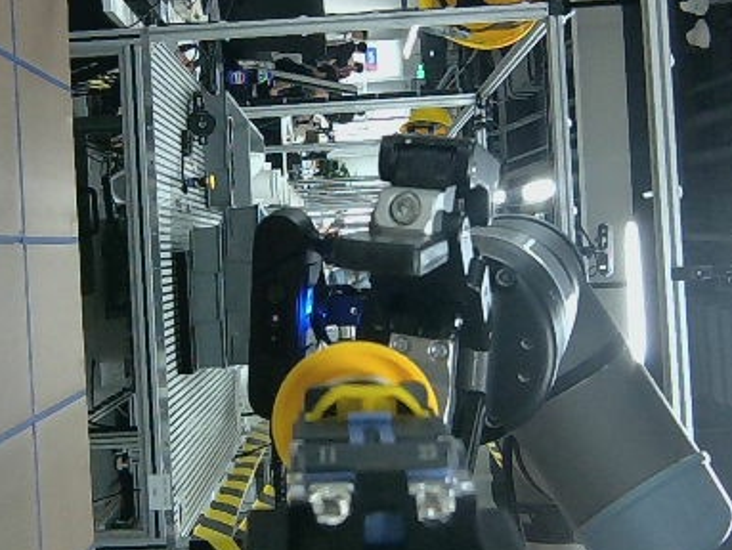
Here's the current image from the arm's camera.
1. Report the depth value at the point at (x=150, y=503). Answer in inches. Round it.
77
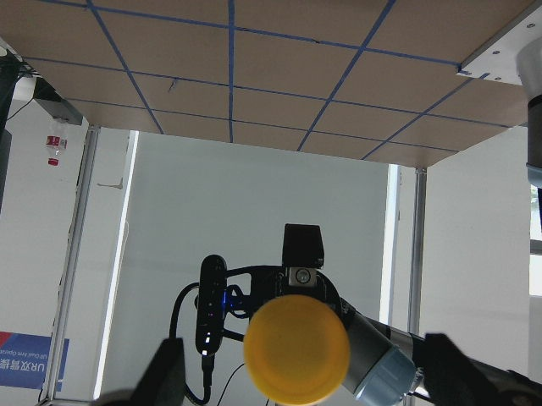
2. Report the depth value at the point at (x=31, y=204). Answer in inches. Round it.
94
